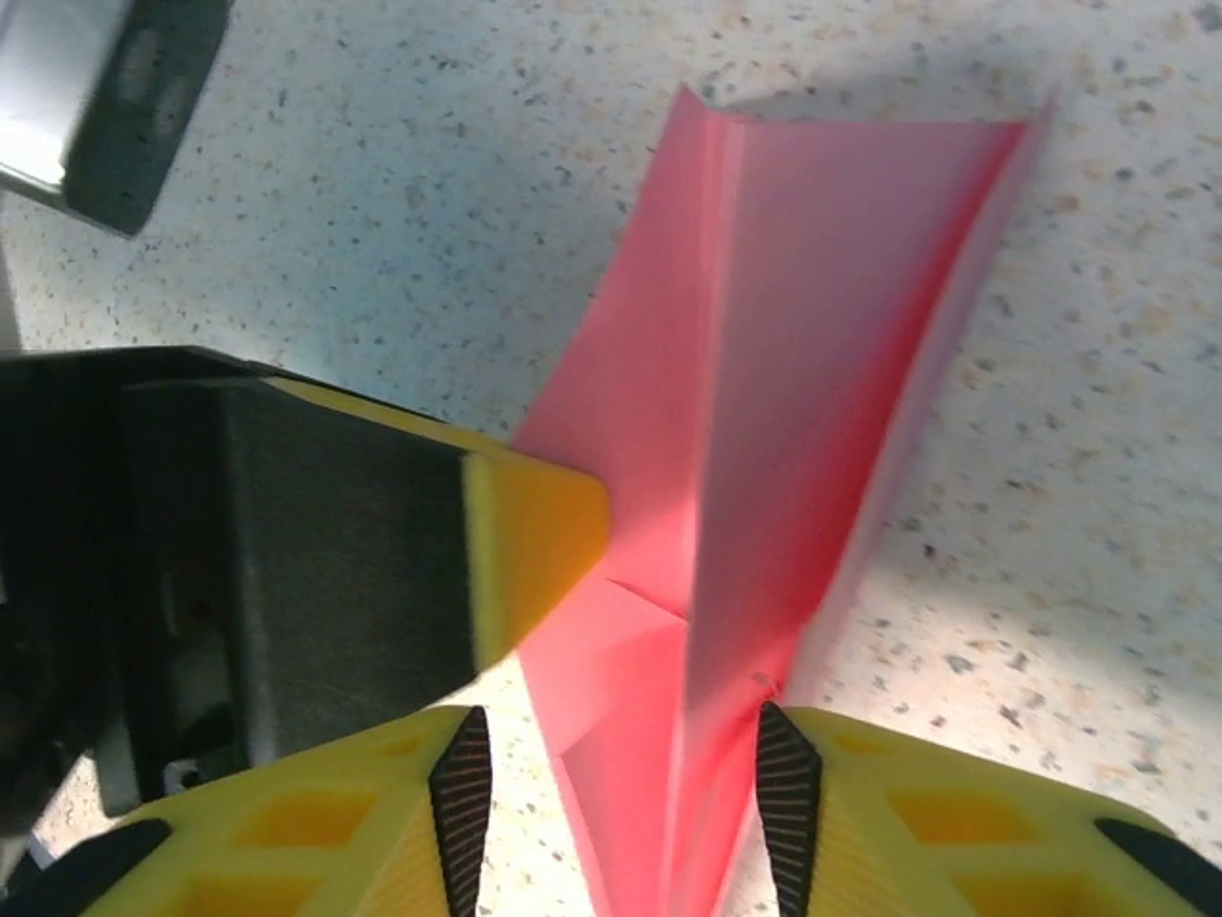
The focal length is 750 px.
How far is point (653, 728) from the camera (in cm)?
15.0
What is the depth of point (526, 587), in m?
0.120
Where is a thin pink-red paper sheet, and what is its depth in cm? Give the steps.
Pixel: (745, 383)
Endpoints: (541, 397), (869, 533)
Size in pixels = √((869 - 541)² + (533 - 397)²) = 355 px
Actual size ≈ 6.8 cm
Distance from the camera = focal length × actual size / size in pixels = 750 × 6.8 / 355 = 14.4 cm
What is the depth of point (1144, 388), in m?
0.123
